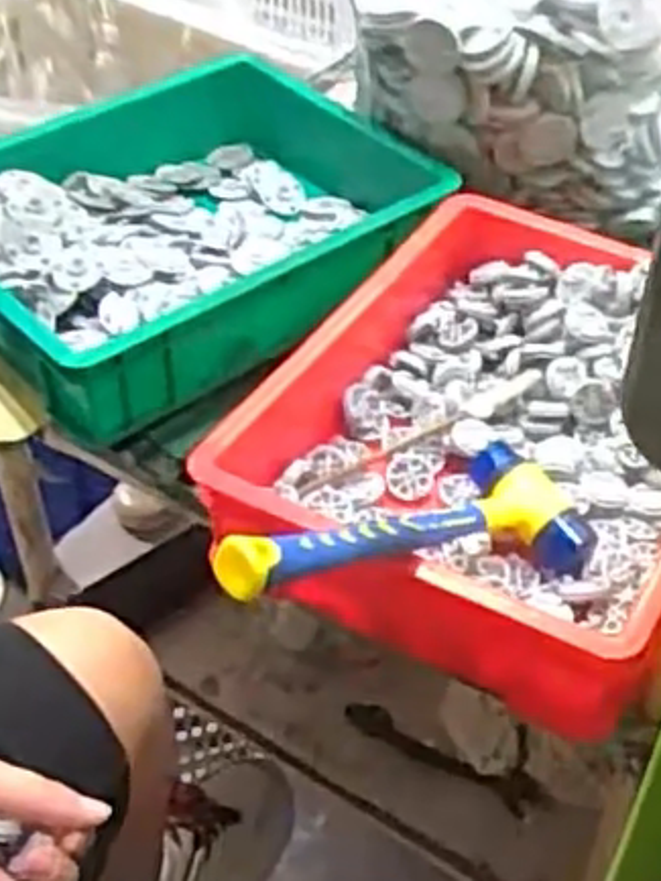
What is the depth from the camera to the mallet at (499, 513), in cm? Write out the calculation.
Opposite edges: (209, 559), (593, 530)
Physical size parallel to the image plane ≈ 20.0 cm
Size in the image = √((593 − 209)² + (559 − 530)²) = 385 px
Focal length ≈ 1220 px
Depth = focal length × physical size / size in the image = 1220 × 20.0 / 385 = 63.4 cm
